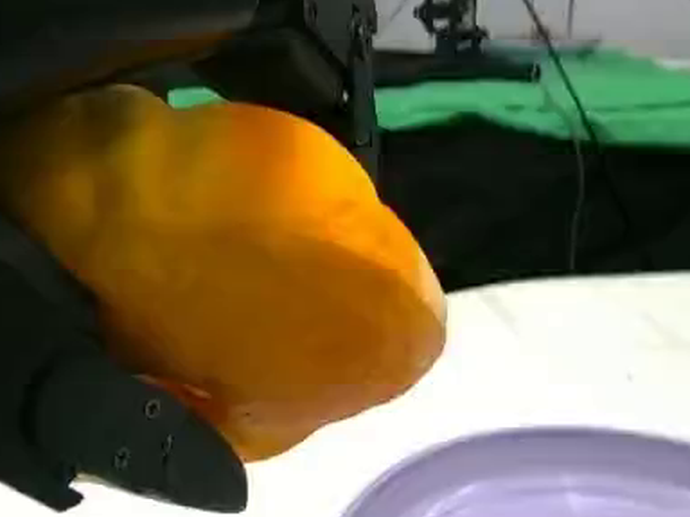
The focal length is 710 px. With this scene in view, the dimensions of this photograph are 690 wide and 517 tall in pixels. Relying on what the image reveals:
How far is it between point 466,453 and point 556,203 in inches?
20.80

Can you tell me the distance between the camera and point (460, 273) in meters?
0.777

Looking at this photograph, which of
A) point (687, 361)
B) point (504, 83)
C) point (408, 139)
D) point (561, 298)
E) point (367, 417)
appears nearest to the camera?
point (367, 417)

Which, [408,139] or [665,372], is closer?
[665,372]

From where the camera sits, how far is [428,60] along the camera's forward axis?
1.127 meters

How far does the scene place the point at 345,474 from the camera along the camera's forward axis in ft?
1.038

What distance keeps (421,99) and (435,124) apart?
0.273 feet

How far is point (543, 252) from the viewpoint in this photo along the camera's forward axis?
77.8 centimetres

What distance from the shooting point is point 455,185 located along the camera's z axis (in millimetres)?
750

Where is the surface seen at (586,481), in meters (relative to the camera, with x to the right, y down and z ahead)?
(0.094, 0.087, 0.293)

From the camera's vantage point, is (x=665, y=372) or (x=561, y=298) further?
(x=561, y=298)

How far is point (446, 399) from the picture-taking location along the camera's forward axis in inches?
15.01

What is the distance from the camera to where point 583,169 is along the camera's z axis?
75.3cm

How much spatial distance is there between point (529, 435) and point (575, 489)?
0.026 m

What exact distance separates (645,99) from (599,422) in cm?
56.5

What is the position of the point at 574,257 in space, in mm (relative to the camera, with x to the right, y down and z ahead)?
(241, -2, 782)

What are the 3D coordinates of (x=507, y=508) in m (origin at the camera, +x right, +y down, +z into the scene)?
(0.060, 0.094, 0.279)

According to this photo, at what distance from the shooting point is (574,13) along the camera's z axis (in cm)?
190.1

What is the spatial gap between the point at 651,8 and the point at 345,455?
190.4 cm

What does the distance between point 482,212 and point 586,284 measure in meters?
0.225

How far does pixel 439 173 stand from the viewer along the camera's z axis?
74.5cm

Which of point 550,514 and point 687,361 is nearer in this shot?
point 550,514

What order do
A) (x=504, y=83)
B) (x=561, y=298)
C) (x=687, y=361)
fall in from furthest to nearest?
(x=504, y=83) > (x=561, y=298) > (x=687, y=361)
